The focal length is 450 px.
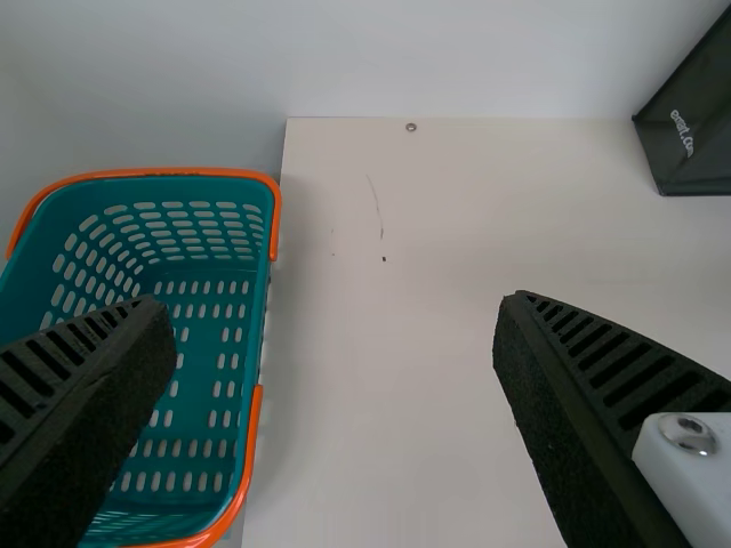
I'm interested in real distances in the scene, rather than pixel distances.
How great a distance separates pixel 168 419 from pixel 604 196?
603 millimetres

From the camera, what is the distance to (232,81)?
57.2cm

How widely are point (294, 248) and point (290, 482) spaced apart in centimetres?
24.5

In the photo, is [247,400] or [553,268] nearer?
[247,400]

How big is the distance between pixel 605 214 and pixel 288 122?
426 millimetres

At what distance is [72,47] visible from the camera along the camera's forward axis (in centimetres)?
53.2

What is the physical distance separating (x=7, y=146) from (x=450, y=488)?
2.121 feet

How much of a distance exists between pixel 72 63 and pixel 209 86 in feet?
0.54

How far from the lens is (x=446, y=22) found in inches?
19.71

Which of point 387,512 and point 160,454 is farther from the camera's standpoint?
point 160,454

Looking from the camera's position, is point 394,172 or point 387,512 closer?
point 387,512

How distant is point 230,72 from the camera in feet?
1.84

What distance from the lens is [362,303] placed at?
480 millimetres

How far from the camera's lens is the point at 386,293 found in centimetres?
48.5

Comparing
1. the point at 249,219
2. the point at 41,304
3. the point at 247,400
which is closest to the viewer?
the point at 247,400

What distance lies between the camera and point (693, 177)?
1.713 ft

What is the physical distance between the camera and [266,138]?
2.152ft

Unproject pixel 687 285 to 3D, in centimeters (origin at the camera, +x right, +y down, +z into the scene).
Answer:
(35.6, 2.1, 48.9)

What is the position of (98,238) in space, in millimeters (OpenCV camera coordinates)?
(-325, -35, 538)

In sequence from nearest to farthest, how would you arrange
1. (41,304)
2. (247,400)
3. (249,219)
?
(247,400), (41,304), (249,219)

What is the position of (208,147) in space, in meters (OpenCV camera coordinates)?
(-0.238, -0.181, 0.672)

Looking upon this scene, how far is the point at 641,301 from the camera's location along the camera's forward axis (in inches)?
18.90

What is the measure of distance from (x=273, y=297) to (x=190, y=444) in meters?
0.21
